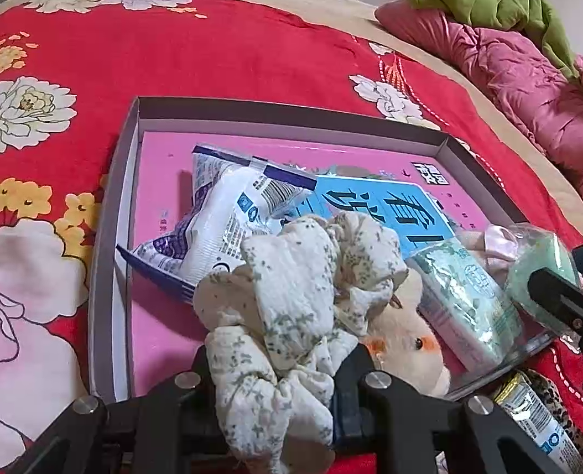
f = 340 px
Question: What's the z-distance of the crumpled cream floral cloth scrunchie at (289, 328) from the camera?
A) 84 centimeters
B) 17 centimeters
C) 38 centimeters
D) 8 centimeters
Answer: D

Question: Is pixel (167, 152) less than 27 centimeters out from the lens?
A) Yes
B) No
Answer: A

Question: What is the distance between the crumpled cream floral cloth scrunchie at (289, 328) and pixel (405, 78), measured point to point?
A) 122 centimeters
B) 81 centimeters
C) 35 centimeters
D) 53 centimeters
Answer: D

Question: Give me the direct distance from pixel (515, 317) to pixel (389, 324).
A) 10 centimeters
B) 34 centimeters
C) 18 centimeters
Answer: A

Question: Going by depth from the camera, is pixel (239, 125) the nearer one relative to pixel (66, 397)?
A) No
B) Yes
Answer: A

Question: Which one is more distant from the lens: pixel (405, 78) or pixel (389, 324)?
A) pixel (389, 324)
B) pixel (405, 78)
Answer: B

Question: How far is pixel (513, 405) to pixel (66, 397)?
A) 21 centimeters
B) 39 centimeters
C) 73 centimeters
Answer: A

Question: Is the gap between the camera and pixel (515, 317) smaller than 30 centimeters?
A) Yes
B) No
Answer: A

